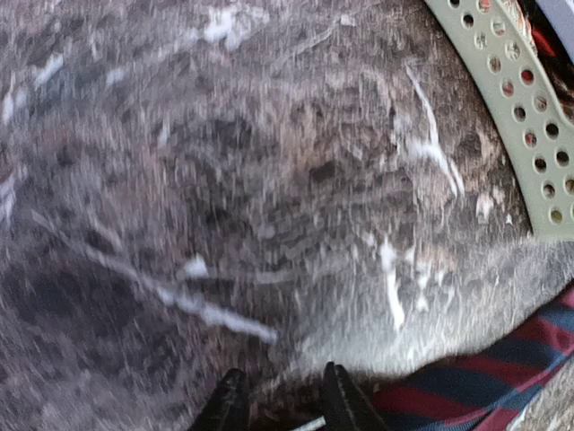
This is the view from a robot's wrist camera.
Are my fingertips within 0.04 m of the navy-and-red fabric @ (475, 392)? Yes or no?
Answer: no
